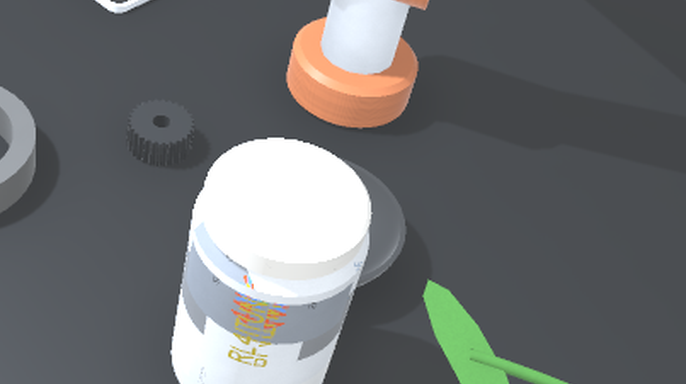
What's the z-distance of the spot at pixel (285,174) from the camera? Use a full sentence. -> The distance from the camera to the spot at pixel (285,174) is 444 millimetres.
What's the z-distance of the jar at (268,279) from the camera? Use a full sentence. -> The distance from the camera to the jar at (268,279) is 422 millimetres.
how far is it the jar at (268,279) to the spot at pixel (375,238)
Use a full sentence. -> distance from the jar at (268,279) to the spot at pixel (375,238) is roughly 175 millimetres
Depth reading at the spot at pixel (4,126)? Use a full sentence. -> The scene depth at the spot at pixel (4,126) is 588 millimetres.
